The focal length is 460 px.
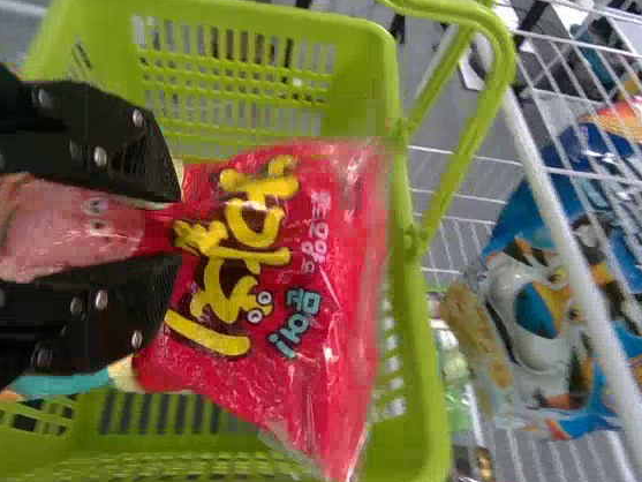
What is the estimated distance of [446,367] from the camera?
2.510ft

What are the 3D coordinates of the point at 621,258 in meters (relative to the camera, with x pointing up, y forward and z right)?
(-0.015, 0.368, 0.250)

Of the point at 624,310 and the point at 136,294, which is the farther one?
the point at 624,310

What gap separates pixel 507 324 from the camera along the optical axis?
0.454 metres

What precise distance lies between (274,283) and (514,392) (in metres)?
0.339

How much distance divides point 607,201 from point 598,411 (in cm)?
18.3

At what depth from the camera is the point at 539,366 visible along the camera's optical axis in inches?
16.53

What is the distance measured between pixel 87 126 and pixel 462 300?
46.5 cm

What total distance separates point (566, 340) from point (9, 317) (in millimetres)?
416

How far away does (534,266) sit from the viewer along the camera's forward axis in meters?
0.439

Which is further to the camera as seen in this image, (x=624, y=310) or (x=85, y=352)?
(x=624, y=310)

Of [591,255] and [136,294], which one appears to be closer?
[136,294]

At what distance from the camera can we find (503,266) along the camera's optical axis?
46.8 centimetres

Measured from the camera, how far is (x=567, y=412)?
0.409m

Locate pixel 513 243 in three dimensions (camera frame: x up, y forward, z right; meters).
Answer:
(-0.003, 0.470, 0.202)

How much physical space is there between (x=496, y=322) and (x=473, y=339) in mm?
48

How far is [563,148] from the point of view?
0.426 meters

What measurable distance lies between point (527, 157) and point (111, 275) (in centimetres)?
25.3

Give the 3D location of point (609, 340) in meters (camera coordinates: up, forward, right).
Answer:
(-0.050, 0.222, 0.143)

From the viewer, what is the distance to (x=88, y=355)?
0.138 meters

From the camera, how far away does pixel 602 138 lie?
39.9 centimetres
